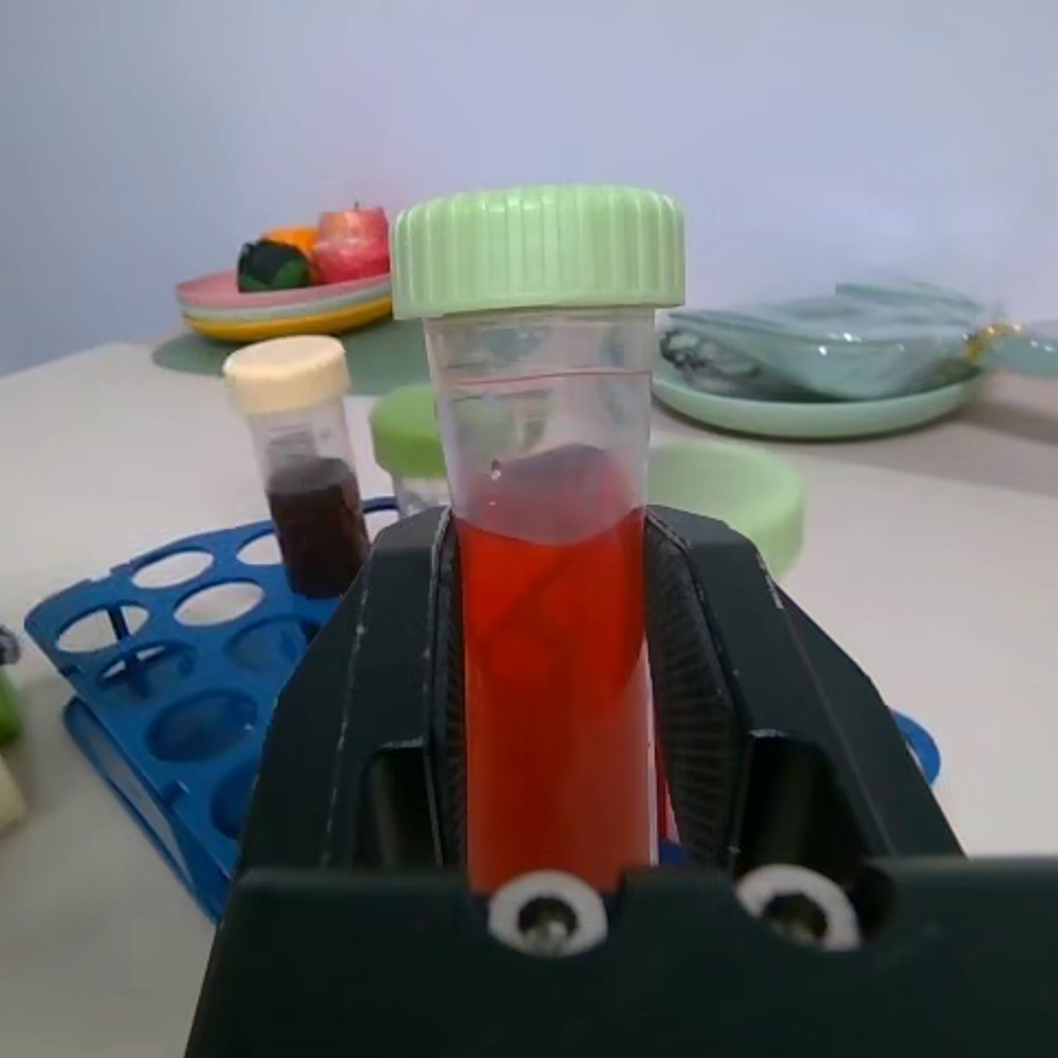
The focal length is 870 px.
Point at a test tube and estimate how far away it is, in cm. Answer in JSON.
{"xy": [538, 285], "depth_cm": 8.7}
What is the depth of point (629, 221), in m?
0.088
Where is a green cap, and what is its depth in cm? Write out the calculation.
Pixel: (558, 243)
Opposite edges: (393, 256), (681, 241)
Size in pixels = √((681 − 393)² + (256 − 241)²) = 288 px
Physical size ≈ 3.1 cm
Distance = focal length × physical size / size in pixels = 870 × 3.1 / 288 = 9.4 cm
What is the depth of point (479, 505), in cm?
10.1
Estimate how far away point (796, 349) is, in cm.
42.7
